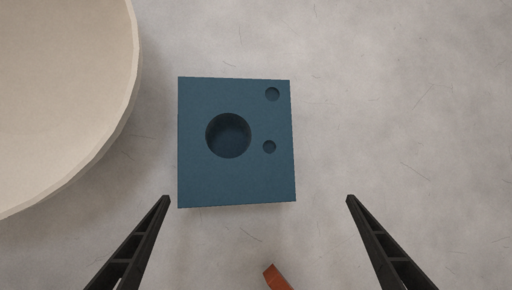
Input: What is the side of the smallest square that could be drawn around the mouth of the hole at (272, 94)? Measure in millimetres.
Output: 11 mm.
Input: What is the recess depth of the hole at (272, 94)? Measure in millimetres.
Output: 4 mm.
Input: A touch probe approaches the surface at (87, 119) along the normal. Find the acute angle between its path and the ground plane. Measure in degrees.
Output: 79°.
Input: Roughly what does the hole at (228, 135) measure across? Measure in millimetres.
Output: 31 mm.
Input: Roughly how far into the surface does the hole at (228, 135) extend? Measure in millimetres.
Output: 26 mm.
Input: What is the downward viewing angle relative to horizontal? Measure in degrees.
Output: 79°.
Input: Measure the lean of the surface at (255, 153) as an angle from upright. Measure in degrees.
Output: 90°.
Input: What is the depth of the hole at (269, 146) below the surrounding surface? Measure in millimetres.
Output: 6 mm.
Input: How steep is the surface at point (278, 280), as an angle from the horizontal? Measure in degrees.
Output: 2°.
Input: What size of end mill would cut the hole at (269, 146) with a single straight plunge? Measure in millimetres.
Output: 9 mm.
